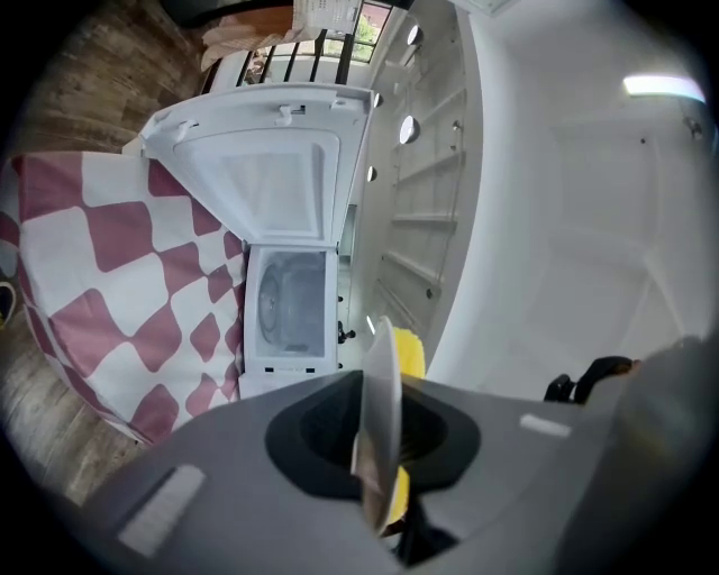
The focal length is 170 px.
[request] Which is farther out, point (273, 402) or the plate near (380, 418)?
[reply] the plate near (380, 418)
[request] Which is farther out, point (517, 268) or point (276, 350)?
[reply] point (517, 268)
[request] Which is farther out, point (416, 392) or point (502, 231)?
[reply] point (502, 231)
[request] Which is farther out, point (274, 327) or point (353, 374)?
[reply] point (274, 327)
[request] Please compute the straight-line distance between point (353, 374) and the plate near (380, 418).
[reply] around 3.1 cm
